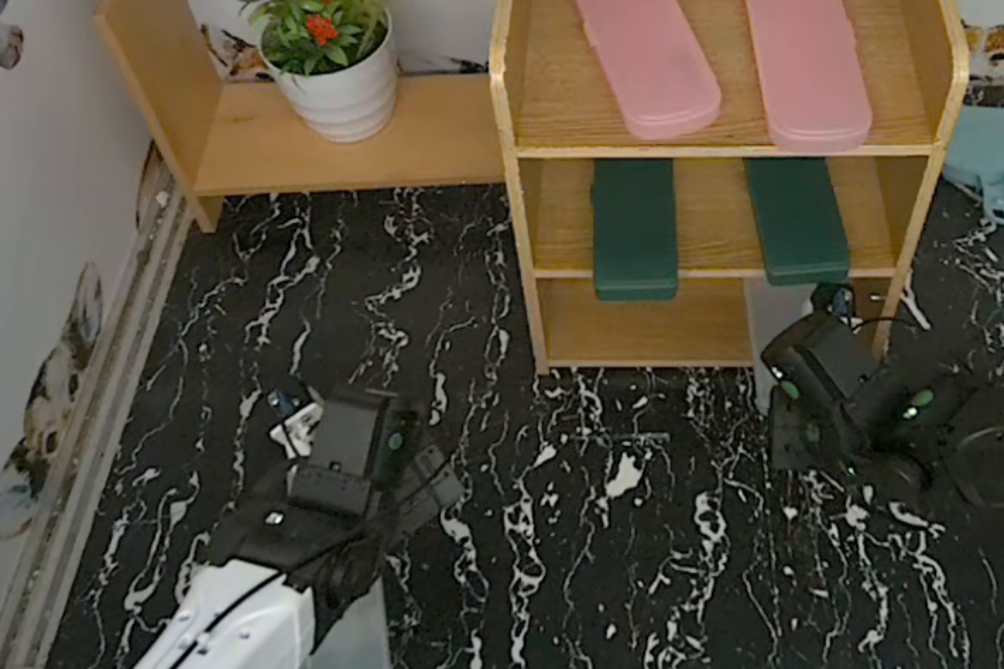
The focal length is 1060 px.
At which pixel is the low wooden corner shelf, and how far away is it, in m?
(228, 137), 1.117 m
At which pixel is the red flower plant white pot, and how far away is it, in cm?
(328, 34), 99.2 cm
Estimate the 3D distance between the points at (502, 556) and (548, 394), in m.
0.156
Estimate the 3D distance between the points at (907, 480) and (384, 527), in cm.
34.1
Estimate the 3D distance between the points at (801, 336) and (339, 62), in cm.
52.2
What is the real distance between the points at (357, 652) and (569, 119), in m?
0.455
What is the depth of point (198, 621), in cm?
54.0
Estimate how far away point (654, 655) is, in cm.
84.3
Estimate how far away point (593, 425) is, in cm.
96.9
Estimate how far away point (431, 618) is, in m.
0.858
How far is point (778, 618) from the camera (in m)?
0.857
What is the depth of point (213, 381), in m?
1.008
